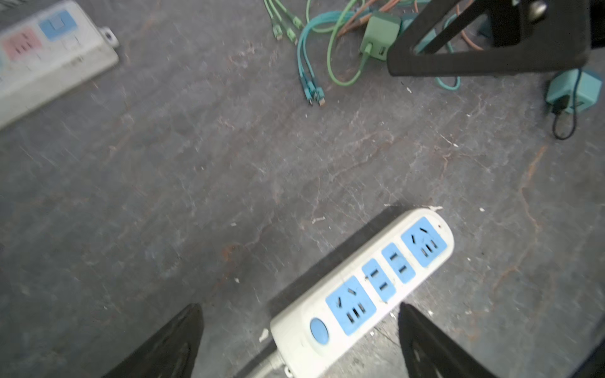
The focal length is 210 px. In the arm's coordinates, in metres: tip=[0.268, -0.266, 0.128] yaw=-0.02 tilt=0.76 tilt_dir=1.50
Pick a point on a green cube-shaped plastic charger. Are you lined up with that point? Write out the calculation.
Green cube-shaped plastic charger: pixel (383, 28)
Where the gripper would land if lowered straight down: (291, 284)
Error right in the image ≈ 0.116 m
Error up in the image ≈ 0.291 m
Image right, in the arm's axes = (cos(yaw), sin(yaw)) = (cos(-0.02), sin(-0.02)) = (1.000, -0.020)
Image up, in the arm's axes = (-sin(yaw), cos(yaw)) = (0.020, 1.000)
Move = error right × image right + error up × image up = 0.116 × (1.000, -0.020) + 0.291 × (0.020, 1.000) = (0.122, 0.289) m
Target = tip + move = (0.268, -0.266) + (0.122, 0.289) = (0.390, 0.023) m
Distance to move = √(0.122² + 0.289²) = 0.314 m
Lined up (within 0.02 m)? 0.314 ≥ 0.02, so no
